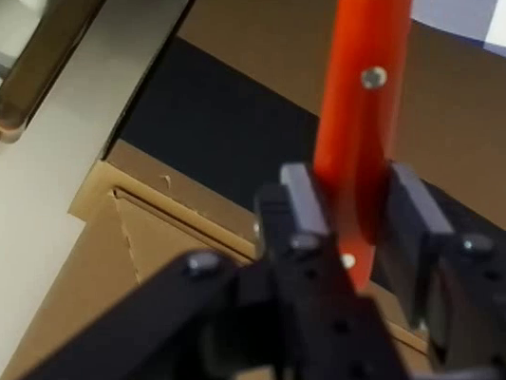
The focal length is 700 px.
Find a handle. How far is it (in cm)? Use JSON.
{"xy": [363, 90], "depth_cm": 14.5}
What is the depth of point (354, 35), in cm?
14.0
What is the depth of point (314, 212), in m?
0.141
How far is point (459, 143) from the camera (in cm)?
89.0
